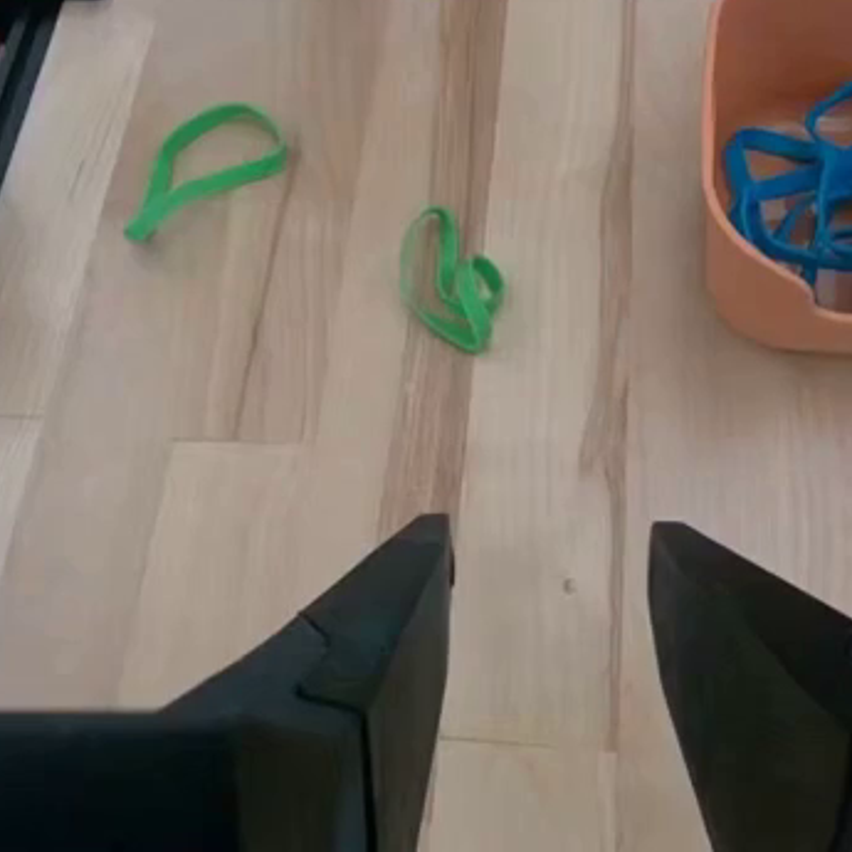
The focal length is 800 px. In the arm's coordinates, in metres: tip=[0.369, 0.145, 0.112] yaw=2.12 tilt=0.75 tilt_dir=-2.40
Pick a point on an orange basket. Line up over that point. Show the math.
Orange basket: at (816, 23)
Going straight down, the gripper lands at: (597, 637)
Gap right in the picture ≈ 0.071 m
Gap up in the picture ≈ 0.163 m
Picture right, in the arm's axes = (cos(yaw), sin(yaw)) = (cos(2.12), sin(2.12)) = (-0.522, 0.853)
Picture up, in the arm's axes = (-sin(yaw), cos(yaw)) = (-0.853, -0.522)
Move = gap right × picture right + gap up × picture up = 0.071 × (-0.522, 0.853) + 0.163 × (-0.853, -0.522) = (-0.176, -0.025) m
New position = tip + move = (0.369, 0.145) + (-0.176, -0.025) = (0.193, 0.120) m
Length of the move = √((-0.176)² + (-0.025)²) = 0.178 m
Lined up already (within 0.02 m)? 0.178 ≥ 0.02, so no
